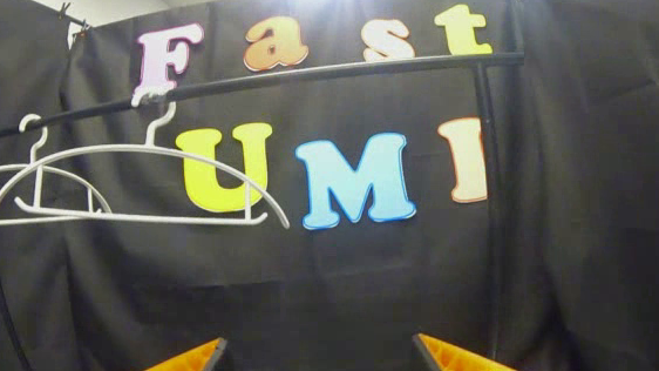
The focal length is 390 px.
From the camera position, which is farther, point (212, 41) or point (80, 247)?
point (212, 41)

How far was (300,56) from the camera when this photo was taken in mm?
1248

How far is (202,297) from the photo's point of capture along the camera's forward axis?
3.652ft

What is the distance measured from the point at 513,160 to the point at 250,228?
90.4cm

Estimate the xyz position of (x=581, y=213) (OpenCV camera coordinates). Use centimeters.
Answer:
(72.1, 9.7, 90.6)

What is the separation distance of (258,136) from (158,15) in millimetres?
743

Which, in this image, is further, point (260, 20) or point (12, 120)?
point (260, 20)

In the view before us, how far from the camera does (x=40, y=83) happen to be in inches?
42.26

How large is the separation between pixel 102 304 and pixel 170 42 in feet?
3.679

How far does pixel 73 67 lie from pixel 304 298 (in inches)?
53.51

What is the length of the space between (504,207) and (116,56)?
157.9 cm

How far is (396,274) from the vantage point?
1.144m

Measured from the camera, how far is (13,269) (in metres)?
0.857

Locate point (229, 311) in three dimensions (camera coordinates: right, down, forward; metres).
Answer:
(-0.315, 0.457, 1.109)

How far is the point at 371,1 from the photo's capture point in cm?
126.7

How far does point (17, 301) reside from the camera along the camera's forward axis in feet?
2.730

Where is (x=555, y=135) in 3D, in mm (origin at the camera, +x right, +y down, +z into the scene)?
(711, -169, 1025)

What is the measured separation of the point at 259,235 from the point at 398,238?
0.434 meters

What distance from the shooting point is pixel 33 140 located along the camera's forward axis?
3.410ft

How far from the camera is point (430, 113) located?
1.206 meters
